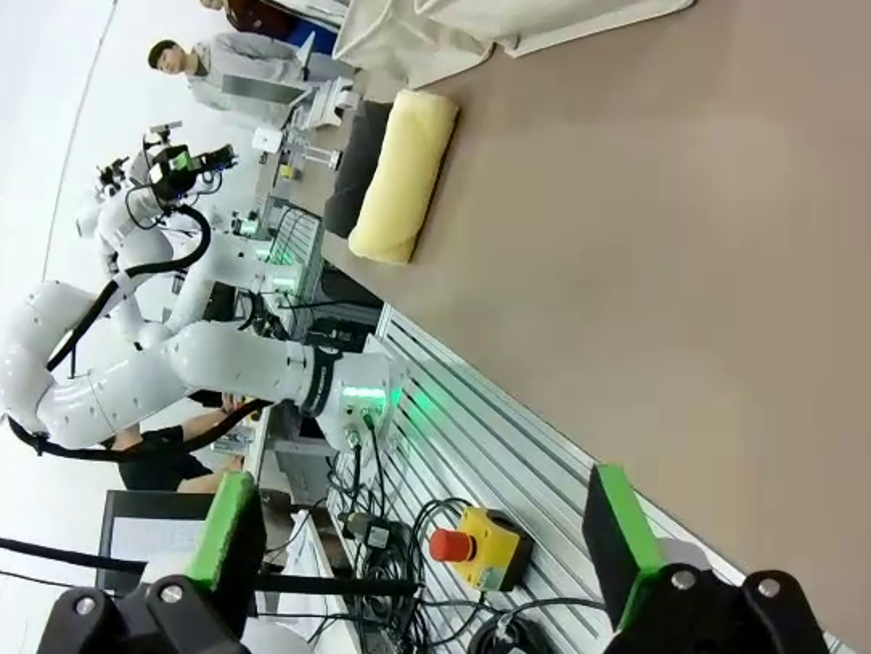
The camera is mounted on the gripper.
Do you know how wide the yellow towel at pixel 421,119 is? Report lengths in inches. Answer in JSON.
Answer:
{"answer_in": 2.8}
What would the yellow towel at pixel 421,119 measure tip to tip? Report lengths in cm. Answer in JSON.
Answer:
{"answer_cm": 20.8}
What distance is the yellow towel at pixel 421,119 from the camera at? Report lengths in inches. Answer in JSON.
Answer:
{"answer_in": 25.3}
